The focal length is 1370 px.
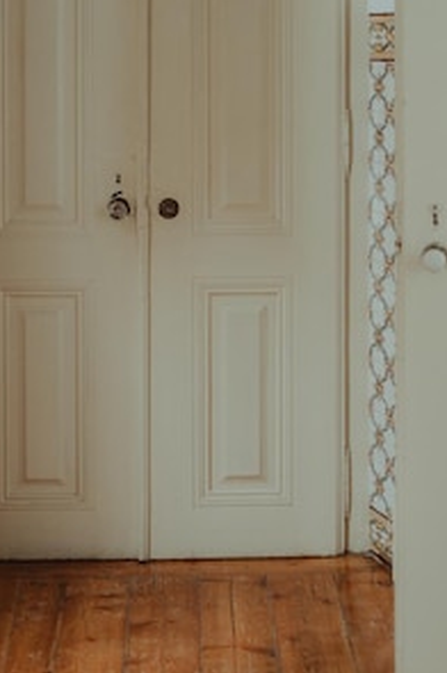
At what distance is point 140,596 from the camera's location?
12.8 ft

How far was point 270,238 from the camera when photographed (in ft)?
13.5

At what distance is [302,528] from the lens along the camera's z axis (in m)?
4.21

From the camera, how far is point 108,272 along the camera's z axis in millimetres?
4107

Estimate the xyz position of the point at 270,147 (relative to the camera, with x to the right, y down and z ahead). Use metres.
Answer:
(0.14, -0.57, 4.09)

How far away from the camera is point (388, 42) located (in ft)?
13.2

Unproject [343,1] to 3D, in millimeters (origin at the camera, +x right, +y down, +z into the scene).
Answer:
(357, -997, 4048)

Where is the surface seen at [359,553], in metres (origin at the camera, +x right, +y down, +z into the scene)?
(0.41, 0.66, 4.23)

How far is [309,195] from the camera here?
4.10 metres

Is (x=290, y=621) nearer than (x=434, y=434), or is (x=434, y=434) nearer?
(x=434, y=434)

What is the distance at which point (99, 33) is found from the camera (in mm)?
4038

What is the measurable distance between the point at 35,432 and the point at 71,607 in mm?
600

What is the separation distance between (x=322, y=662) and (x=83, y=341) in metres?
1.26

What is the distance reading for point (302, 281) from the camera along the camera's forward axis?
4124mm

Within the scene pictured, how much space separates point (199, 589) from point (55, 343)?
0.84m

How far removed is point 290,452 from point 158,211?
0.83 metres

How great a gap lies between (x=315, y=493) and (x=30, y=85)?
1496 millimetres

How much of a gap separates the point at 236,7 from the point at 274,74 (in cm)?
23

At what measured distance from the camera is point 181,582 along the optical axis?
158 inches

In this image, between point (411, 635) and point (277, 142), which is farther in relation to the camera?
point (277, 142)
